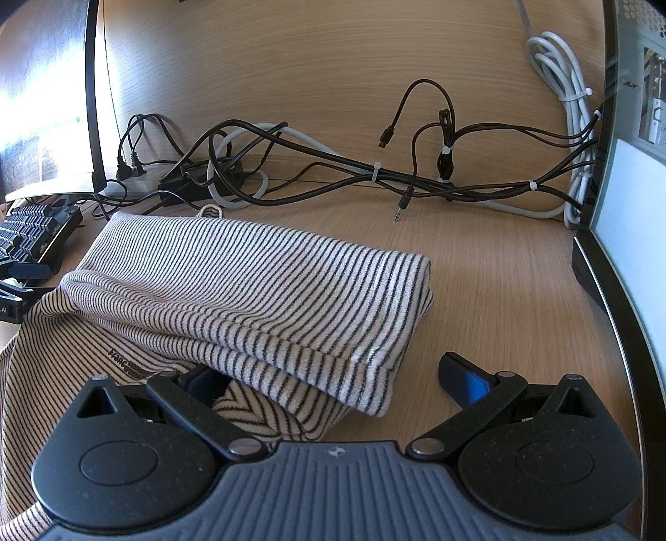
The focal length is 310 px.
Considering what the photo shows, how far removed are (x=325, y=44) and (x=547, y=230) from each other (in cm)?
30.5

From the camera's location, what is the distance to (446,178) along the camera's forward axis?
280 mm

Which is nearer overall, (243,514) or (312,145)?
(243,514)

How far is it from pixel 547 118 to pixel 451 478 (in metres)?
0.329

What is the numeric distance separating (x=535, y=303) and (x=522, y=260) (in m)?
0.053

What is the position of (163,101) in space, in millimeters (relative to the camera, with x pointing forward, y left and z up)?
(366, 207, 267)

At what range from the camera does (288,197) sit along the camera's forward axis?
0.301 metres

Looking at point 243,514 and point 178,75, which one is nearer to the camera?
point 243,514

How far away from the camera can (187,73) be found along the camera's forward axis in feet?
1.096

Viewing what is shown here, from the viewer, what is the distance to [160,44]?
0.314 meters

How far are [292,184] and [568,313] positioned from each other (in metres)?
0.304

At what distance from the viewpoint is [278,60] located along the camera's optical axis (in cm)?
29.2

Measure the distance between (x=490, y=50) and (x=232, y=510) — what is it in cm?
35.6

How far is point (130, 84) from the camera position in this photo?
364 millimetres

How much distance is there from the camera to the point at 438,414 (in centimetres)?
13.0

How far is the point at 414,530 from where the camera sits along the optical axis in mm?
36

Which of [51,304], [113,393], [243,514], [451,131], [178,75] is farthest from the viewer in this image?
[178,75]

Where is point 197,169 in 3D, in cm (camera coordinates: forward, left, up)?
(35.9, 13.5, 14.4)

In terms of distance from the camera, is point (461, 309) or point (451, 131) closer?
point (461, 309)

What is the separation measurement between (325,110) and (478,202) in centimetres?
19.2

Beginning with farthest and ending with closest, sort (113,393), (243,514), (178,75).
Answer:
(178,75) > (113,393) > (243,514)

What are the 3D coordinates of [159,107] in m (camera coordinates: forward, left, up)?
(0.372, 0.215, 0.262)

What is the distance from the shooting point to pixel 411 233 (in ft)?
0.831
